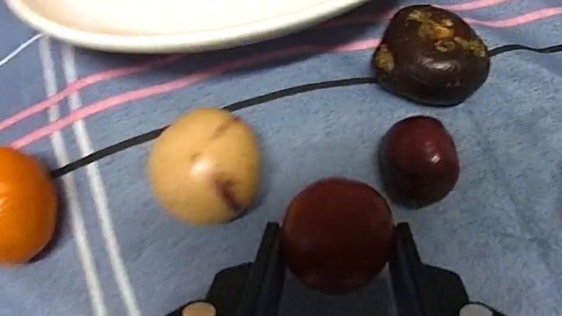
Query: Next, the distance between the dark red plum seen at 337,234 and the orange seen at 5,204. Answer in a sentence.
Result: My estimate is 4.6 inches.
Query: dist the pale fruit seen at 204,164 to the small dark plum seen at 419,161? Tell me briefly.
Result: Just about 2.8 inches.
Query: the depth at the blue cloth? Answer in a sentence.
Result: Its depth is about 7.7 inches.
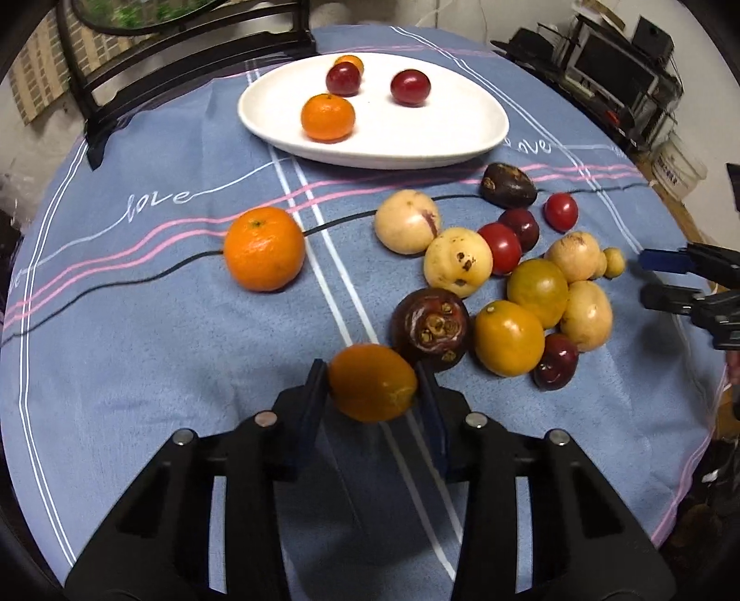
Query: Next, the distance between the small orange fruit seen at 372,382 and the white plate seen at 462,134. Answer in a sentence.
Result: My estimate is 9.3 inches.
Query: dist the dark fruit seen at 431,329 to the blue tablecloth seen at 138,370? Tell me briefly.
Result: Just about 6.6 inches.
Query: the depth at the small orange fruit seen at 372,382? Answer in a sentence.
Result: Its depth is about 4.1 inches.
